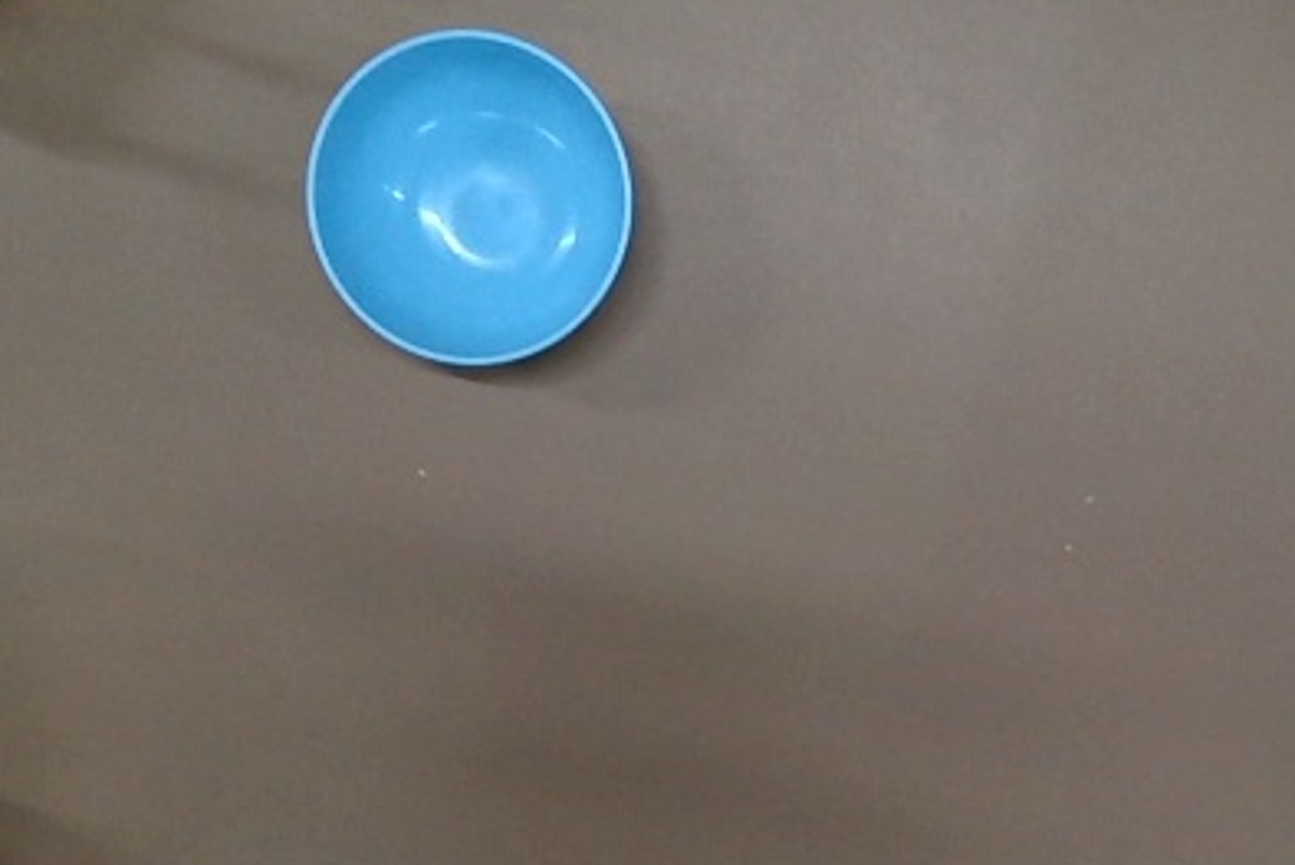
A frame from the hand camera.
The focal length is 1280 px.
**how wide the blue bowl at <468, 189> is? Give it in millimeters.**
133 millimeters

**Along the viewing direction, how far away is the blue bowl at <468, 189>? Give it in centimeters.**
55.4 centimeters

